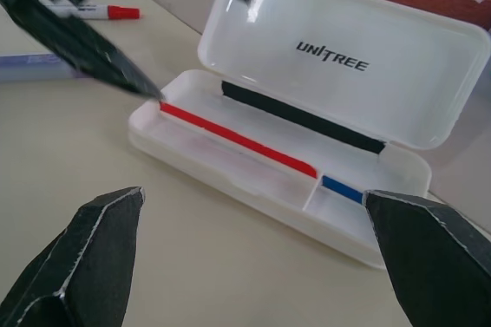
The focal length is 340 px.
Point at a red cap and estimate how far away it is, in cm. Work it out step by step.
Position in the image: (115, 13)
Edges: (108, 12), (140, 12)
Apparent span = 140 - 108 = 32 px
Physical span ≈ 3.2 cm
Depth = focal length × physical span / apparent span = 340 × 3.2 / 32 = 34.0 cm
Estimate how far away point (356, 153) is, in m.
0.243
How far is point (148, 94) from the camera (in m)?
0.171
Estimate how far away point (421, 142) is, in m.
0.228
